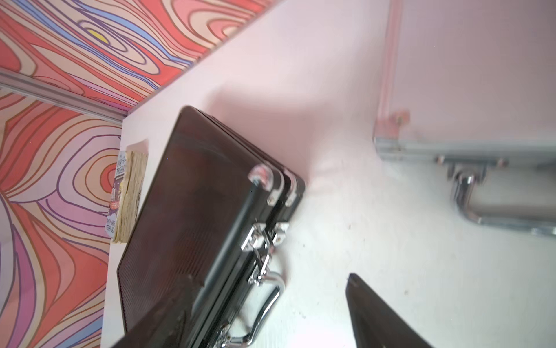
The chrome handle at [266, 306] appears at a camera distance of 0.238 metres.
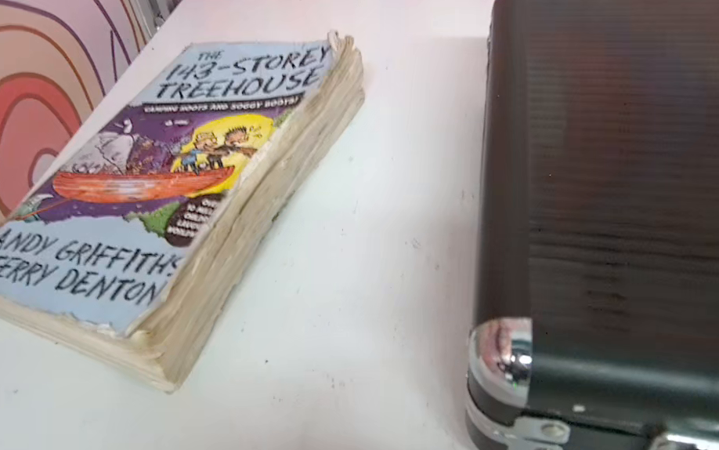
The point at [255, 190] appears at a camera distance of 0.232 metres.
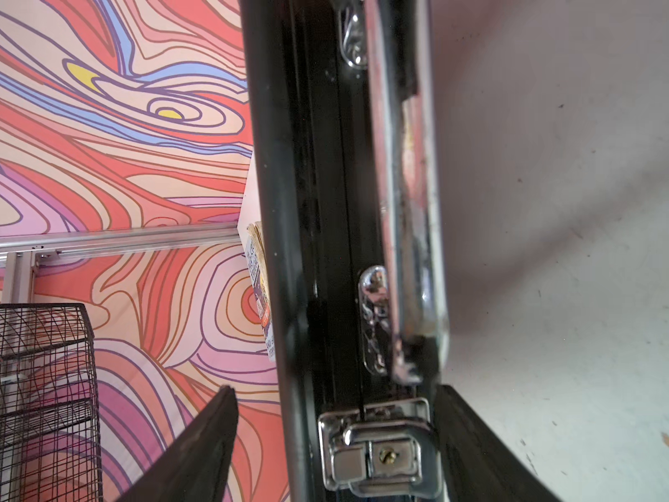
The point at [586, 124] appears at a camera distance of 0.131 metres.
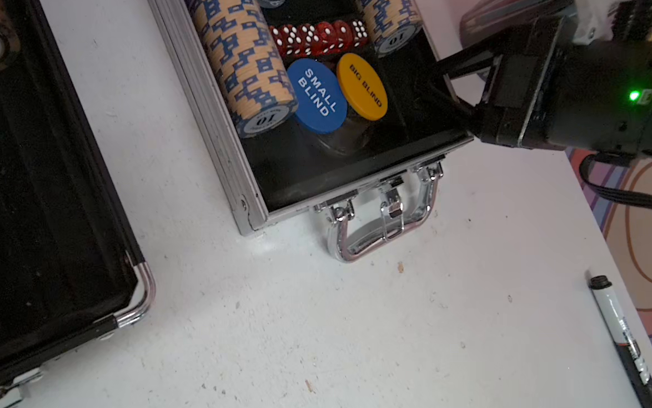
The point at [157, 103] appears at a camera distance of 0.203 metres.
